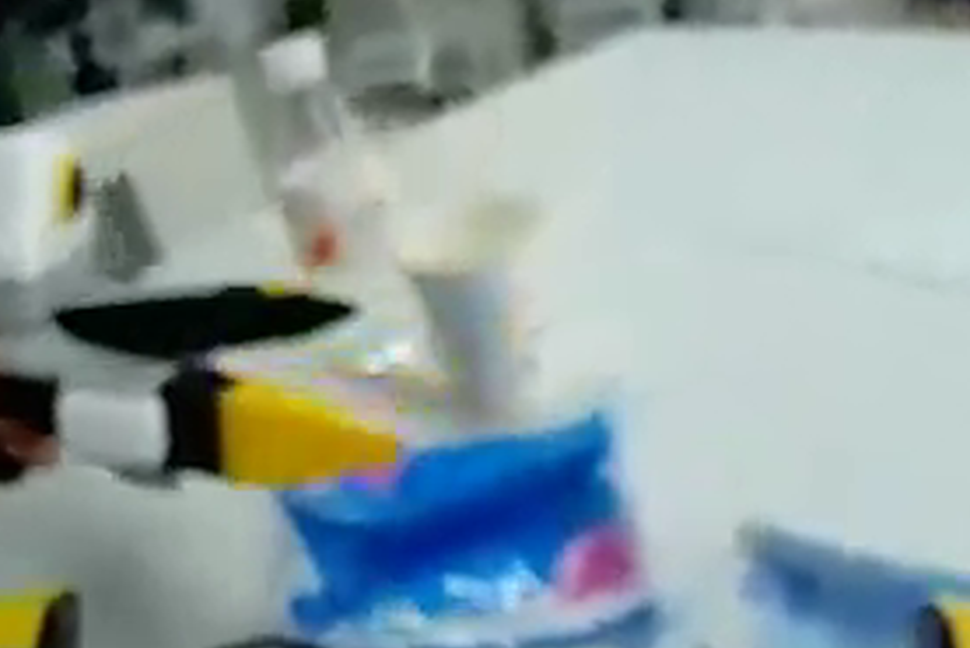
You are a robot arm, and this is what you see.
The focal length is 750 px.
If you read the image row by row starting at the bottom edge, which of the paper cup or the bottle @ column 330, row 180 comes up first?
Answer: the paper cup
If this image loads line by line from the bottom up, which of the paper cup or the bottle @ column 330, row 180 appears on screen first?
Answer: the paper cup
